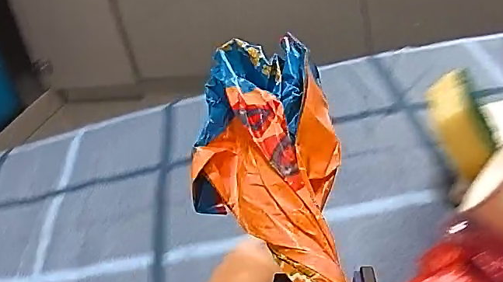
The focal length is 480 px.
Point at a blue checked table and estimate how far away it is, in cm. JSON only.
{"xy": [12, 216], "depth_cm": 37.2}
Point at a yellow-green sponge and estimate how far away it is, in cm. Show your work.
Pixel: (459, 123)
Edge pixels: (434, 141), (488, 112)
Size in pixels = √((488 - 434)² + (141 - 112)²) = 61 px
True size ≈ 3.6 cm
Distance from the camera = focal length × true size / size in pixels = 480 × 3.6 / 61 = 28.3 cm
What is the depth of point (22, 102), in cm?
167.7
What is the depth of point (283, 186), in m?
0.127
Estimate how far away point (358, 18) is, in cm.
126.4
